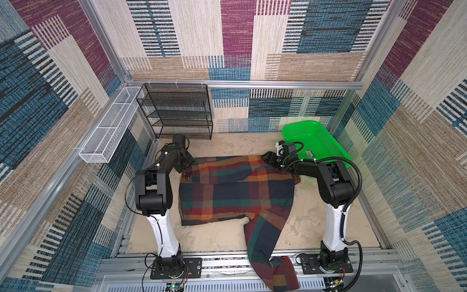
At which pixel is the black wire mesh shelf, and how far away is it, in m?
(173, 111), 1.128 m
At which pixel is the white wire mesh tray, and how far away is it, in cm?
(103, 142), 73.1 cm
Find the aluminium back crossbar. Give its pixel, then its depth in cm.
(357, 84), 96.3 cm
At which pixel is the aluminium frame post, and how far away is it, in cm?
(357, 81), 96.3 cm
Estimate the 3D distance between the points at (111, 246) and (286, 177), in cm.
90.1
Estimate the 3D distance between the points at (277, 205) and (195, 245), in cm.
42.1
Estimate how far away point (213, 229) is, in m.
0.850
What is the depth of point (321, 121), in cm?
121.6
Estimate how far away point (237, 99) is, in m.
1.080
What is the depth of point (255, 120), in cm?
121.0
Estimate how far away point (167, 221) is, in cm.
59.4
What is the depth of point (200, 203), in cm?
92.0
